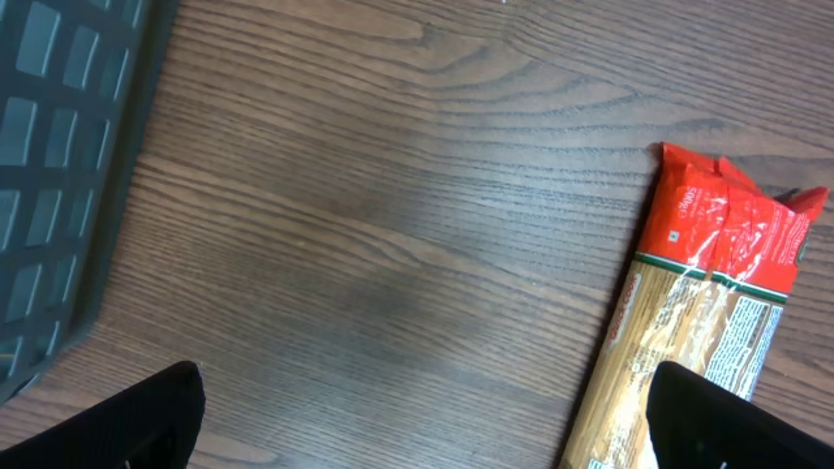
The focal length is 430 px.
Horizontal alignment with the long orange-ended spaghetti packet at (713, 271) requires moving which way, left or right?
Right.
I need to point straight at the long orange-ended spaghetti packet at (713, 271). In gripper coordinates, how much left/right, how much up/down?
Right by 159 millimeters, down by 44 millimeters.
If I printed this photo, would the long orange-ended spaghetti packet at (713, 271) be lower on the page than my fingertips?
No.
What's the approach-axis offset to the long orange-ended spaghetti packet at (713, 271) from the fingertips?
123 millimeters.
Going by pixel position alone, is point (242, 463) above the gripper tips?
No.
